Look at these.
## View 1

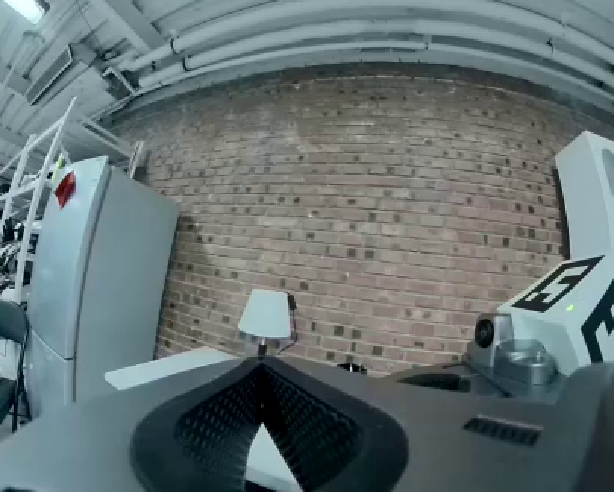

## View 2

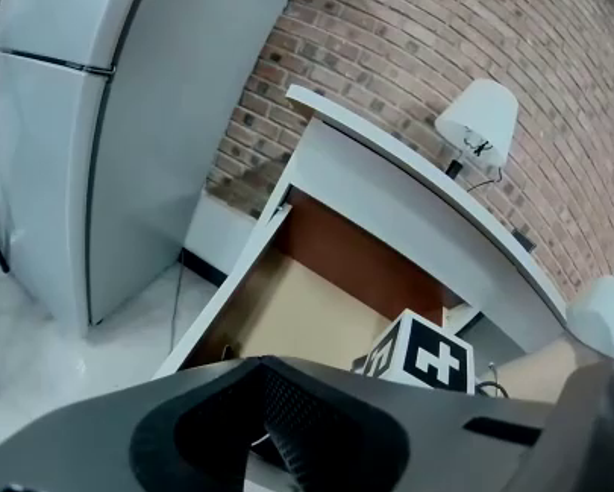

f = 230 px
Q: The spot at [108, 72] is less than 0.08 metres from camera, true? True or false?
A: false
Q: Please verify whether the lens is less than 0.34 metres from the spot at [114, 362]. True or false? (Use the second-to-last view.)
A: false
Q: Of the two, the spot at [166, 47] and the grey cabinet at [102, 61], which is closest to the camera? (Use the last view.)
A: grey cabinet at [102, 61]
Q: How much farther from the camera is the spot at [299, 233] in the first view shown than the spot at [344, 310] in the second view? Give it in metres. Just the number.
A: 0.739
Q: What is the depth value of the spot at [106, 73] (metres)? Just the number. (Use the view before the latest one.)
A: 1.157
